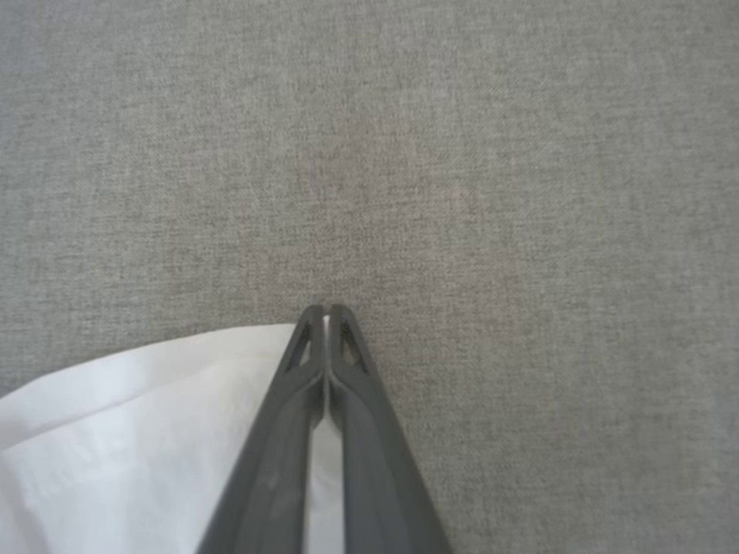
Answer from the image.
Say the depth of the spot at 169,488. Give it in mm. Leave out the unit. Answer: 88
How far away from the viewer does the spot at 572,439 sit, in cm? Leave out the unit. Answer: 9.7
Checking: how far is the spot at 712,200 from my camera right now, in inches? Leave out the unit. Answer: 4.1
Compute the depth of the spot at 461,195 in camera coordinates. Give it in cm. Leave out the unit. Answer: 10.2
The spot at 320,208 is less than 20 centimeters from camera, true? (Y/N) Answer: Y
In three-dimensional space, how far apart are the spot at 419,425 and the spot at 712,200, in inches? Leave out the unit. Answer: 3.8
